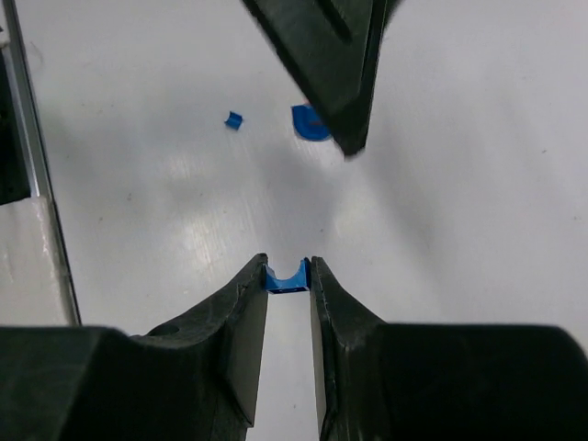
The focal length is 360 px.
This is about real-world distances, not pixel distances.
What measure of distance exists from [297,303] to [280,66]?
0.400m

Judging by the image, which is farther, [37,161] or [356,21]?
[37,161]

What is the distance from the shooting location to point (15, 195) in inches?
16.10

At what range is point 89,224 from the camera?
408mm

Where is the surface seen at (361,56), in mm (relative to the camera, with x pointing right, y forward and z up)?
(22, 130, 59)

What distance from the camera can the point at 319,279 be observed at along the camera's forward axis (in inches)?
4.43

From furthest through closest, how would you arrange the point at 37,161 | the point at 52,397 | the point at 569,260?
the point at 37,161 > the point at 569,260 > the point at 52,397

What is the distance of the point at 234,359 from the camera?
4.4 cm

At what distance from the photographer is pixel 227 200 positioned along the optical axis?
408 mm

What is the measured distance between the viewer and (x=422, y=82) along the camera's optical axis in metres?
0.426

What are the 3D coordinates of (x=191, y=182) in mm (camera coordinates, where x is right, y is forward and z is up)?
(-125, 413, 41)

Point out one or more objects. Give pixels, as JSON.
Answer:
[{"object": "small blue arch-shaped lego", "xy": [288, 286]}]

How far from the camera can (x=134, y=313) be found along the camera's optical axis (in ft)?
1.279

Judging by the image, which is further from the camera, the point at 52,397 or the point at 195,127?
the point at 195,127

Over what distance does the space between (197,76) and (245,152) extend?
0.115 meters

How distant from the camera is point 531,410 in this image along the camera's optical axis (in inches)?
1.19

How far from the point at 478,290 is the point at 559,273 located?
0.295ft

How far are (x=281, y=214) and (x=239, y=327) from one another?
32.9cm
